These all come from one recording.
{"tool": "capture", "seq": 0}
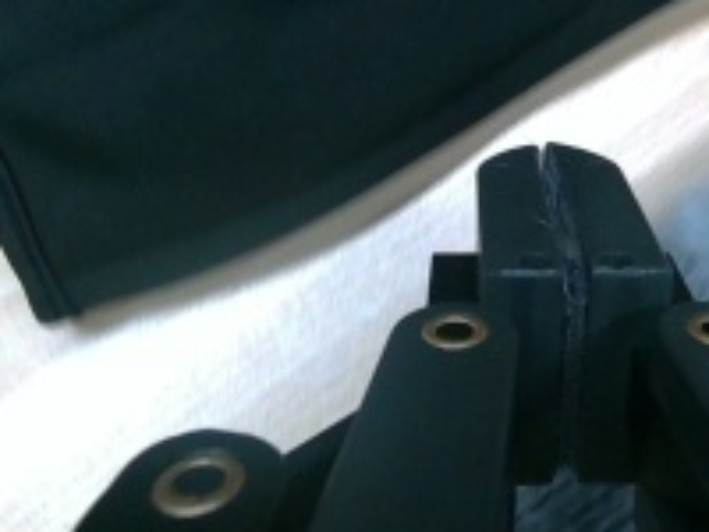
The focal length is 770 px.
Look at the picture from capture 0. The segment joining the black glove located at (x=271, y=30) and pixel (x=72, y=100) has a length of 0.034 metres.
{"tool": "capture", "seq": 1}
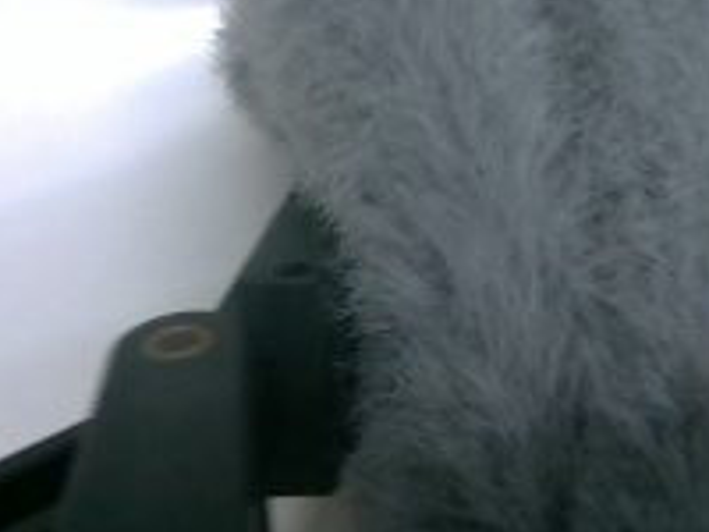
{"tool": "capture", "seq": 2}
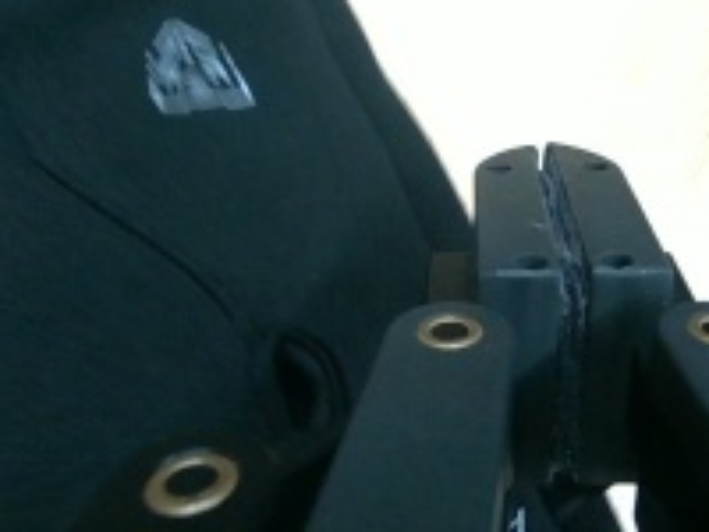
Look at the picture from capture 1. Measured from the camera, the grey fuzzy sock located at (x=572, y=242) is 0.079 metres away.
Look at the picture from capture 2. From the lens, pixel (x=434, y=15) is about 0.167 metres away.
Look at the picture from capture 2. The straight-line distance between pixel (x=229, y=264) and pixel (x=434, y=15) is 0.074 metres.
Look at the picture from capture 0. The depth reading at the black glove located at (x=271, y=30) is 0.131 metres.
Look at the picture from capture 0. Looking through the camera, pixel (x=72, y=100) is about 0.133 metres away.
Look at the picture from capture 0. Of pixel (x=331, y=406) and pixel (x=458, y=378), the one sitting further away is pixel (x=331, y=406).
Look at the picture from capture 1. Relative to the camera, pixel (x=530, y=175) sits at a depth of 0.079 metres.
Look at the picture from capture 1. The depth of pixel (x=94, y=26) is 0.133 metres.
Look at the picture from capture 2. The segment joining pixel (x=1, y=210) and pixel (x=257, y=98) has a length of 0.049 metres.
